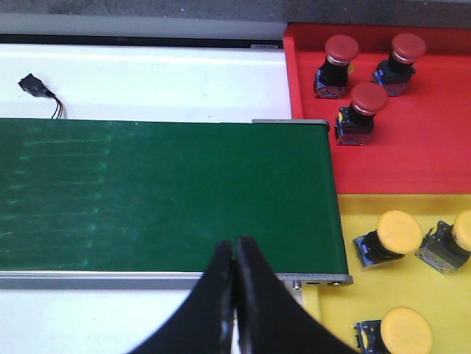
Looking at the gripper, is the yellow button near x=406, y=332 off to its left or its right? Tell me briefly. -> To bring the tool in line with the yellow button near x=406, y=332, nudge it right.
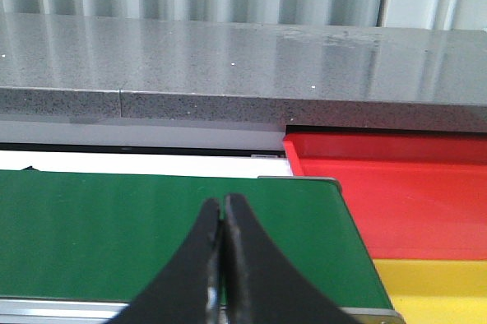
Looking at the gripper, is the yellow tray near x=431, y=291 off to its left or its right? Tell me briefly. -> To bring the tool in line with the yellow tray near x=431, y=291, nudge it right.
